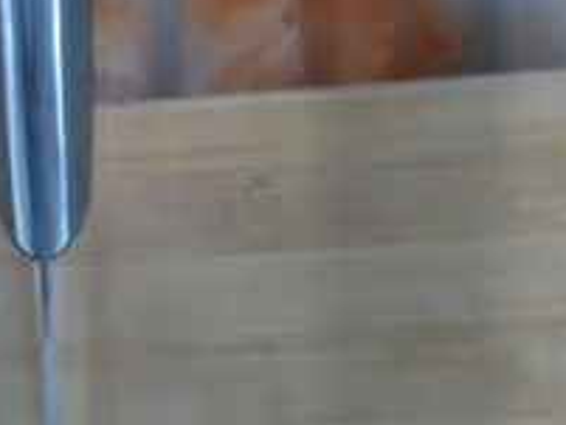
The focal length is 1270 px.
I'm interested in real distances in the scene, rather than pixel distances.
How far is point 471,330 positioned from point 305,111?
6.4 cm

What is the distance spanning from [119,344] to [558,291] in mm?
103

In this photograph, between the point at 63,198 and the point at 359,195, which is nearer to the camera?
the point at 63,198

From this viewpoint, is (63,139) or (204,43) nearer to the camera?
(63,139)

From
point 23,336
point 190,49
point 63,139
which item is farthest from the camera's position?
point 190,49

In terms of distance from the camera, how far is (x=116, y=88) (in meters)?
0.32

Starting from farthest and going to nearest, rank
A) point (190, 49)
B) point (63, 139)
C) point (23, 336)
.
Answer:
point (190, 49)
point (23, 336)
point (63, 139)

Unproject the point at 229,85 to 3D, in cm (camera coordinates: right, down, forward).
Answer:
(-1.3, -3.2, 32.7)

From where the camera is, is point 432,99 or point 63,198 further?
point 432,99

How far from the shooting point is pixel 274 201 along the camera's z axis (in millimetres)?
307

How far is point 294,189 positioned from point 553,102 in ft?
0.21

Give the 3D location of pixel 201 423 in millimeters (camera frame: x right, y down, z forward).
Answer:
(-19, 50, 300)

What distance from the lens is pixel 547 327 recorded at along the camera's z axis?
1.016 feet

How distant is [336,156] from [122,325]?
65 millimetres

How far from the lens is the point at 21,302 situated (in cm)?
29.9

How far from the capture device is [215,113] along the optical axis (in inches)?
12.13

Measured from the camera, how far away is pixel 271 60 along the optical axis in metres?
0.33

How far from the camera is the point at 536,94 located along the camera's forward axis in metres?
0.32

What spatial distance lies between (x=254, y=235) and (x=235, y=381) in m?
0.04

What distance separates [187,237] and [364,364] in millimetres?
51

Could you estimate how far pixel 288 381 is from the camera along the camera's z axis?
303mm

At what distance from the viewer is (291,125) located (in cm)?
30.9

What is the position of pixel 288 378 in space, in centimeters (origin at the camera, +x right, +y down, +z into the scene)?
(0.1, 3.9, 30.3)
